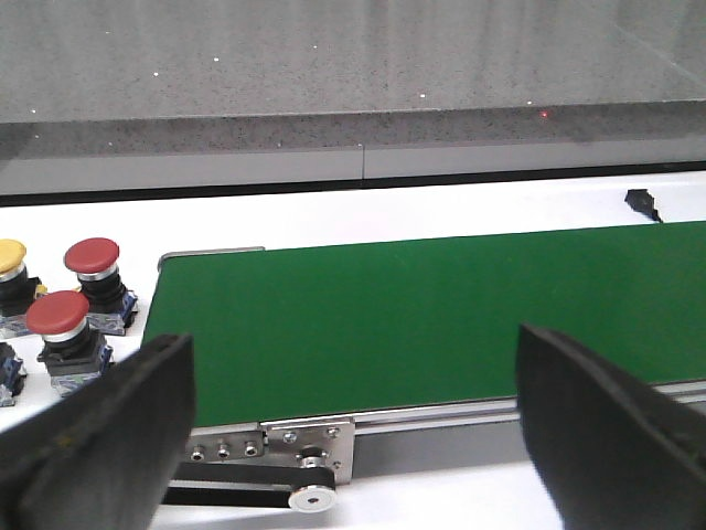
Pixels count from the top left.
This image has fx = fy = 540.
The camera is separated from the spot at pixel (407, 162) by 0.605m.
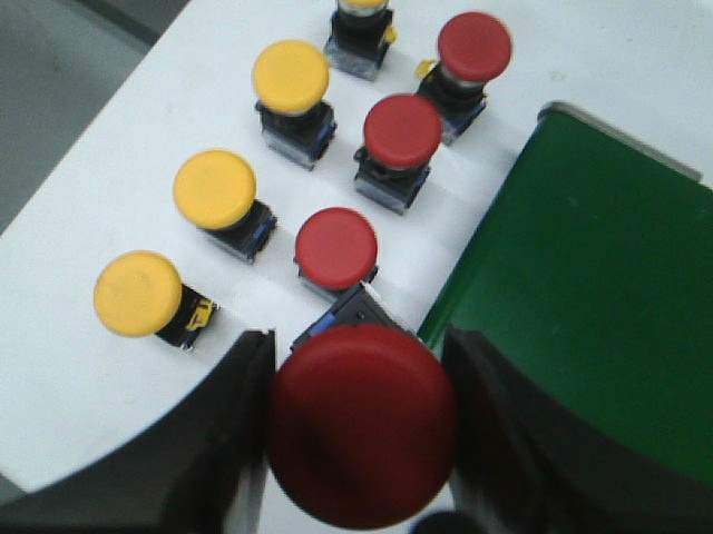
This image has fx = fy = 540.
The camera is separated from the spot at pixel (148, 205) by 0.332m.
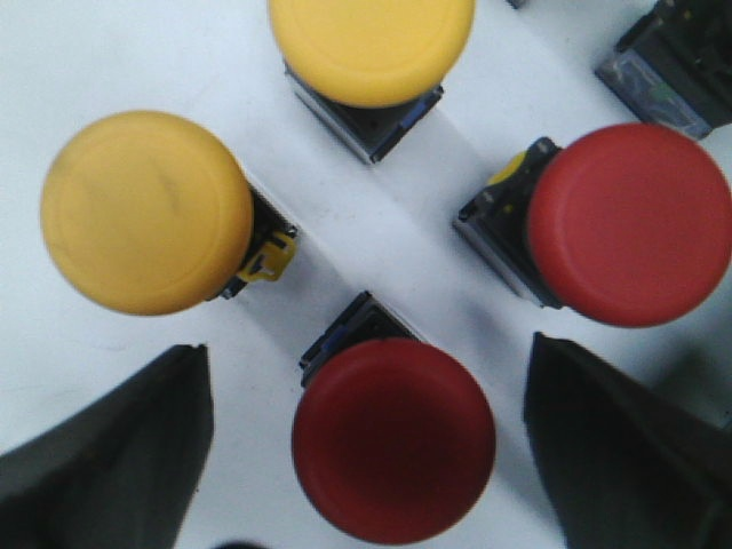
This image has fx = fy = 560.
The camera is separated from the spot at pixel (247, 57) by 0.176m.
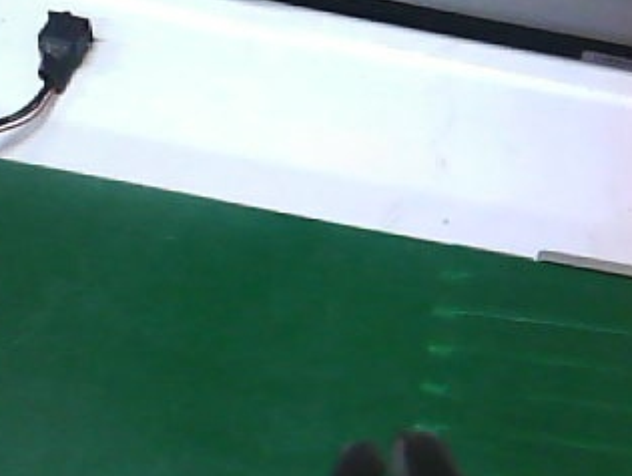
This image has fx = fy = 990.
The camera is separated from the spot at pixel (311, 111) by 0.487m.
